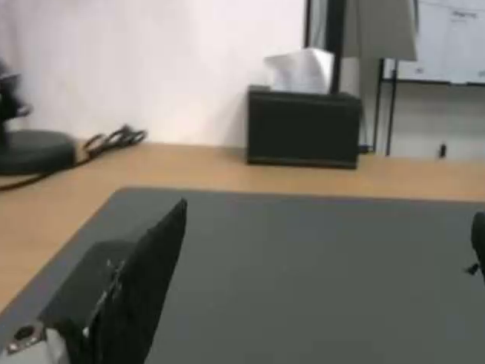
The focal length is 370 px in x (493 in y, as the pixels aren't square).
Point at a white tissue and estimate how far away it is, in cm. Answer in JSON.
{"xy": [303, 71], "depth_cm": 66.7}
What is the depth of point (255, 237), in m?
0.41
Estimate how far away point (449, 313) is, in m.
0.31
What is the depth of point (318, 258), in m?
0.38
